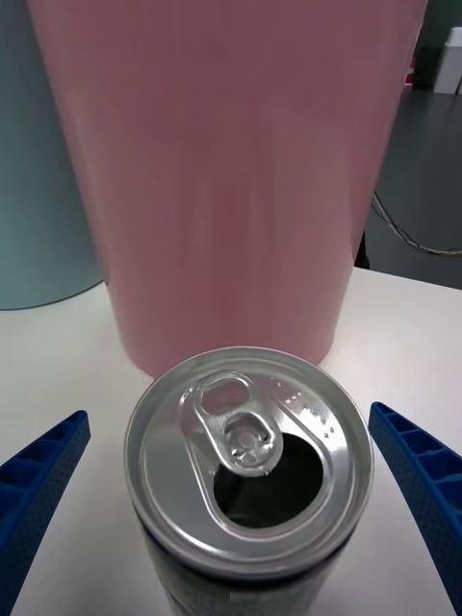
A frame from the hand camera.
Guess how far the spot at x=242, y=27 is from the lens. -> ~10.2 centimetres.
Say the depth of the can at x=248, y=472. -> ~7.5 centimetres.
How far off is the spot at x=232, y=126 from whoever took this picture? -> ~11.9 centimetres.
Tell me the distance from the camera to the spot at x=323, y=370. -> ~22.8 centimetres.
